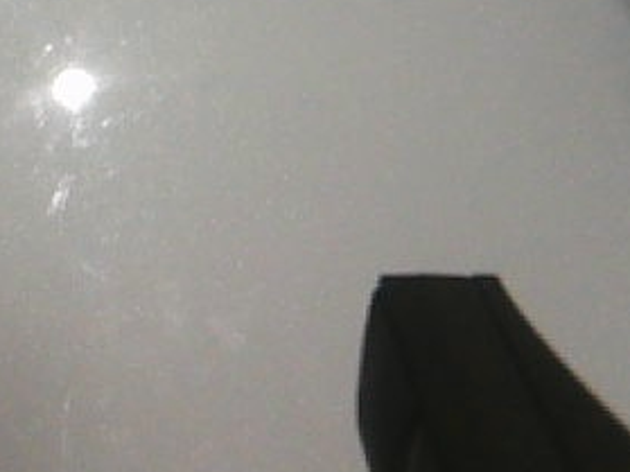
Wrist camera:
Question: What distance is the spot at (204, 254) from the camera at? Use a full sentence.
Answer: The distance from the camera to the spot at (204, 254) is 341mm.

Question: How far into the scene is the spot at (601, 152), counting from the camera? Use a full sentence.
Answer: Along the camera's viewing axis, the spot at (601, 152) is 350mm out.

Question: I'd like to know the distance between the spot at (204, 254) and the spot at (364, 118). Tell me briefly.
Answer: Straight-line distance, the spot at (204, 254) to the spot at (364, 118): 67mm.

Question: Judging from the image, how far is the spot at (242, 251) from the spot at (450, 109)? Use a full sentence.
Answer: The spot at (450, 109) lies at a distance from the spot at (242, 251) of about 80mm.

